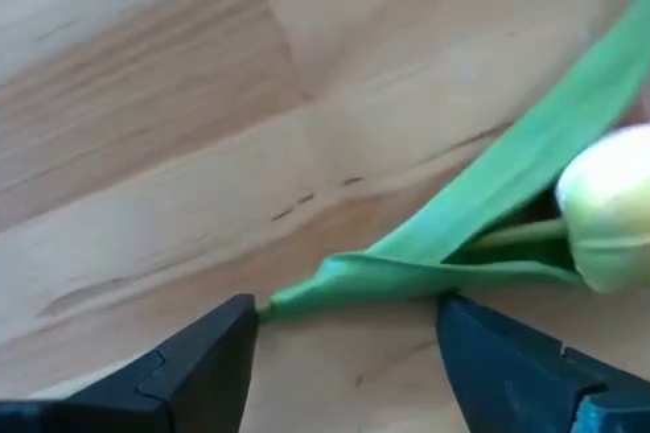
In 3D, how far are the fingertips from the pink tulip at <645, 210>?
65 mm, roughly.
